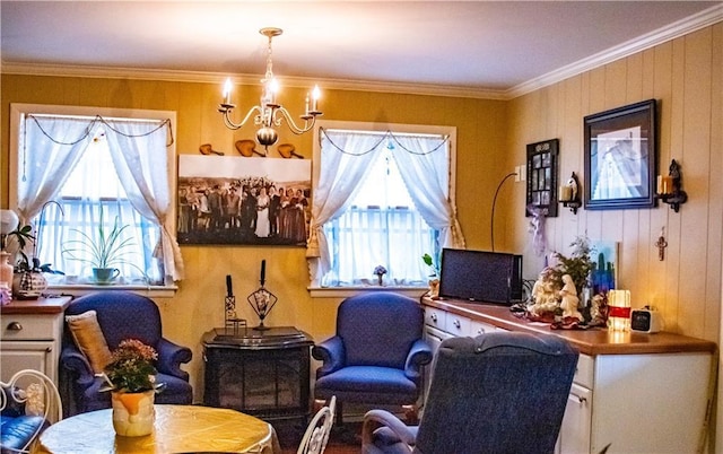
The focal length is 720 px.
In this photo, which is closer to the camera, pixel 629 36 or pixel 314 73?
pixel 629 36

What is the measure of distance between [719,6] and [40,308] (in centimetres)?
399

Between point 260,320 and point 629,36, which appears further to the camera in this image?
point 260,320

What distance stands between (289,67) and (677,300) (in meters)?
2.82

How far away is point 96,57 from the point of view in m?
4.67

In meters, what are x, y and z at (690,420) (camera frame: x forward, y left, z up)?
(3.47, -1.58, -0.93)

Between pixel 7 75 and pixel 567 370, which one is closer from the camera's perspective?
pixel 567 370

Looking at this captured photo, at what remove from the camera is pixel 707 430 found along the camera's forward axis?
11.5ft

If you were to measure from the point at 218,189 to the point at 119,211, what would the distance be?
71cm

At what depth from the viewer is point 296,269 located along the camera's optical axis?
5.33 meters

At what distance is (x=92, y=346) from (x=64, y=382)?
328mm

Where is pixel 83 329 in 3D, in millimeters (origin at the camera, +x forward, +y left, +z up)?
(4430, 1709, -627)

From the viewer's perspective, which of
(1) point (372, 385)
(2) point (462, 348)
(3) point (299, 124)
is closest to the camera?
(2) point (462, 348)

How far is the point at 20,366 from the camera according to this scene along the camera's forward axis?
4.29 meters

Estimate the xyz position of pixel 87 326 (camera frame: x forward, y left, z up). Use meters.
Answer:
(4.46, 1.69, -0.62)

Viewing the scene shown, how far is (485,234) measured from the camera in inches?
225

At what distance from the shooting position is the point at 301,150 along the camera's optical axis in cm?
534

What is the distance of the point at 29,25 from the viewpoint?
3.91 meters

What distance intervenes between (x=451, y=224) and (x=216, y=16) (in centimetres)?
260

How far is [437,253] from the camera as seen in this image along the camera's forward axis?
560 centimetres

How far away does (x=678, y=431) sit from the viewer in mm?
3463

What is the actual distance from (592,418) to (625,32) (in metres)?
2.02

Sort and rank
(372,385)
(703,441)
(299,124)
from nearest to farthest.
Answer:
1. (703,441)
2. (372,385)
3. (299,124)
